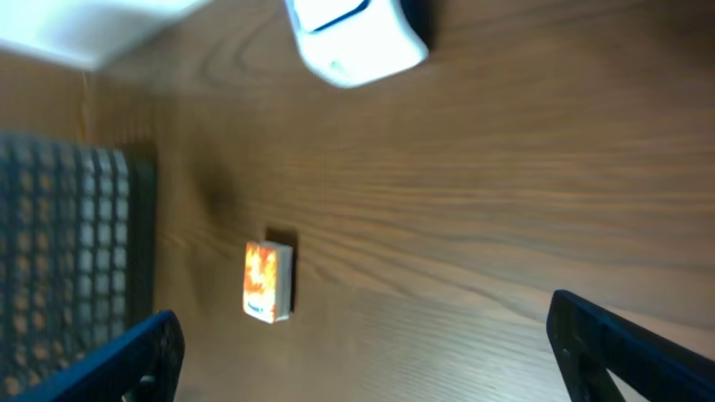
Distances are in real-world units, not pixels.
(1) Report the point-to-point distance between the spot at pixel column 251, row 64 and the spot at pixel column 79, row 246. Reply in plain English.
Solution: The distance is about 13 inches.
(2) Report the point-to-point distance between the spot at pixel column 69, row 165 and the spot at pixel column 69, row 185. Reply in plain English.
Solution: The distance is about 1 inch.
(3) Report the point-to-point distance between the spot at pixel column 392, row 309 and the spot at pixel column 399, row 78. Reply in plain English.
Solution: The distance is about 8 inches.
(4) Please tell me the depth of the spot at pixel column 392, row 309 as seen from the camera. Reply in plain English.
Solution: The camera is 12 inches from the spot at pixel column 392, row 309.
